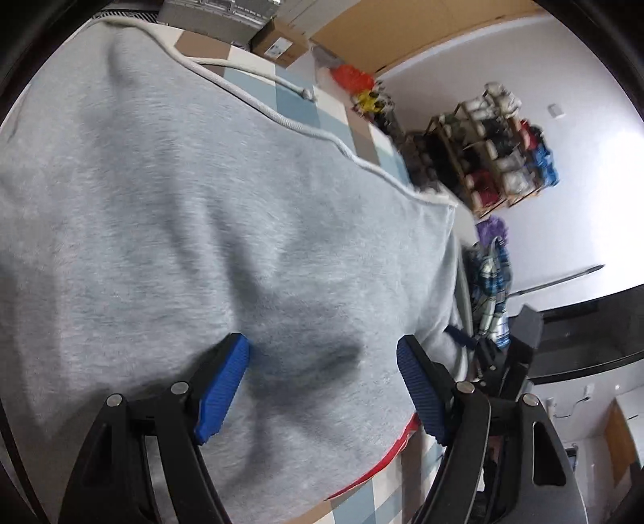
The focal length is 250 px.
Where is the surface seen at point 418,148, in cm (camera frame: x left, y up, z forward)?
(-58.9, 76.0, 128.1)

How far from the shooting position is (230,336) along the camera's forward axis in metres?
0.104

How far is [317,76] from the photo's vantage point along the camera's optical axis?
1.090 meters

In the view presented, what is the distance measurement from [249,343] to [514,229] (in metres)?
1.531

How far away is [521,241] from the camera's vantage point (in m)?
1.062

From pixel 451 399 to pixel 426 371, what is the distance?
1.8cm

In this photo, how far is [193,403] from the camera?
65 mm

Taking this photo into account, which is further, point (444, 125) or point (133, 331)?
point (444, 125)

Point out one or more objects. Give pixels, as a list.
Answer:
- checked table (294,101)

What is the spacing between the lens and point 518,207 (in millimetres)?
1053

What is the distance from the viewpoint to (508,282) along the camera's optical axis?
1.158ft

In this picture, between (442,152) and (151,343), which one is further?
(442,152)

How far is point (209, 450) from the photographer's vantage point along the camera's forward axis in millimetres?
81

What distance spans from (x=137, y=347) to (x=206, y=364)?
0.097 ft

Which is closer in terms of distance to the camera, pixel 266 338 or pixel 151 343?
pixel 151 343

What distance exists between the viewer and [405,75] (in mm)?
1434

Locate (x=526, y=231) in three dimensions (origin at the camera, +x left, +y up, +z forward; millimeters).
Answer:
(-1170, 243, 1036)

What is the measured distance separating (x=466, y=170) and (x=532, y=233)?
21.12 inches
